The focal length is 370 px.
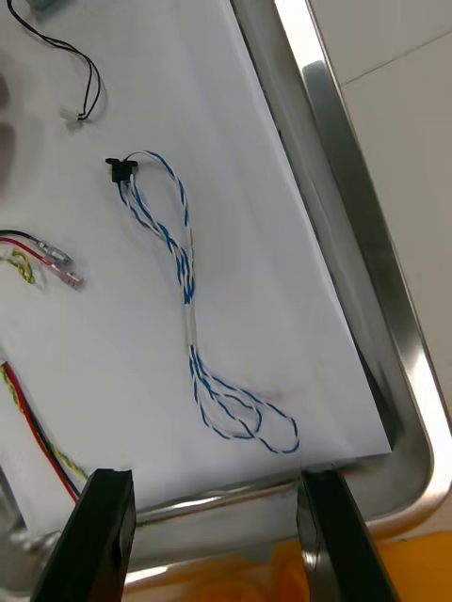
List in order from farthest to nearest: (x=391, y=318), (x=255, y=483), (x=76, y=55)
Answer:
(x=255, y=483) > (x=76, y=55) > (x=391, y=318)

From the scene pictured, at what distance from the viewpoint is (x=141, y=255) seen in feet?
0.593

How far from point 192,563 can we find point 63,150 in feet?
0.682

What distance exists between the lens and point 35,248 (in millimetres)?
188

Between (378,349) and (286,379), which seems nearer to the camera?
(378,349)

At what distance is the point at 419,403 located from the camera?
0.475 feet

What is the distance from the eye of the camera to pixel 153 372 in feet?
0.627

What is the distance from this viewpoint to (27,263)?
190 mm

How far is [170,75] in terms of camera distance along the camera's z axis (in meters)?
0.164

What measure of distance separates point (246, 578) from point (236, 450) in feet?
0.271

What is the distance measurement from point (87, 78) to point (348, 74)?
0.382ft

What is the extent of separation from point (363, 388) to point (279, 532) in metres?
0.077

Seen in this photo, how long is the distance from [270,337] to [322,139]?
0.089 metres

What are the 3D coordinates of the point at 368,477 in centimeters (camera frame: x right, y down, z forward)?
(7.1, 8.3, 17.3)

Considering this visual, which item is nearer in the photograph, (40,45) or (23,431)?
(40,45)

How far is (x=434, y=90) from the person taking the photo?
0.152 meters

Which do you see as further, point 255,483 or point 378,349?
point 255,483

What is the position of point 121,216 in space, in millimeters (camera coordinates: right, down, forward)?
(-46, -40, 179)

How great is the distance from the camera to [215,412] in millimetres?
190

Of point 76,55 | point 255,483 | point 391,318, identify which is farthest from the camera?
point 255,483

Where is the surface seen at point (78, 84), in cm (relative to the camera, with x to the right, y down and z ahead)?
(-6.4, -10.0, 17.0)

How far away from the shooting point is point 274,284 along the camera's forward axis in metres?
0.174

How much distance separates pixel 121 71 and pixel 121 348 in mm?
131
